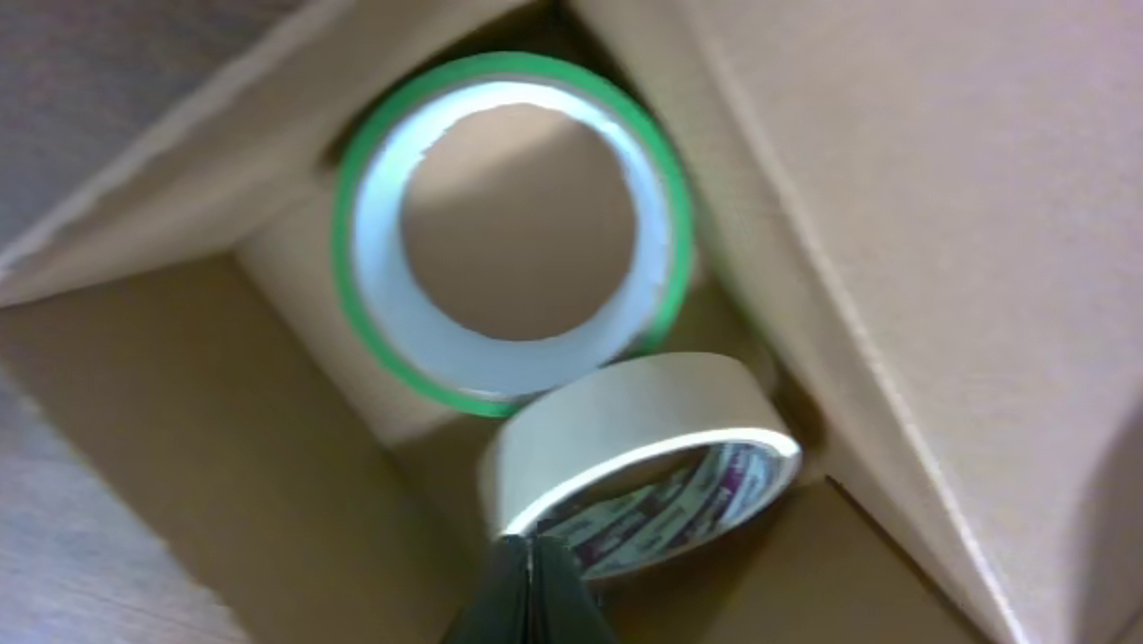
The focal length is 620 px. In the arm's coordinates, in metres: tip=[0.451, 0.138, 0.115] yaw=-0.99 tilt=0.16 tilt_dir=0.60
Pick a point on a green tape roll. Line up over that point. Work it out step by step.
Green tape roll: pixel (492, 74)
Where the gripper would land: (535, 352)
Offset right in the image ≈ -0.011 m
Offset up in the image ≈ 0.082 m
Image right, in the arm's axes = (cos(yaw), sin(yaw)) = (cos(-0.99), sin(-0.99)) = (0.549, -0.836)
Image up, in the arm's axes = (-sin(yaw), cos(yaw)) = (0.836, 0.549)
Move = offset right × image right + offset up × image up = -0.011 × (0.549, -0.836) + 0.082 × (0.836, 0.549) = (0.063, 0.054) m
Goal = tip + move = (0.451, 0.138) + (0.063, 0.054) = (0.514, 0.192) m
Length of the move = √(0.063² + 0.054²) = 0.083 m
Lined up before the move (within 0.02 m)? 0.083 ≥ 0.02, so no
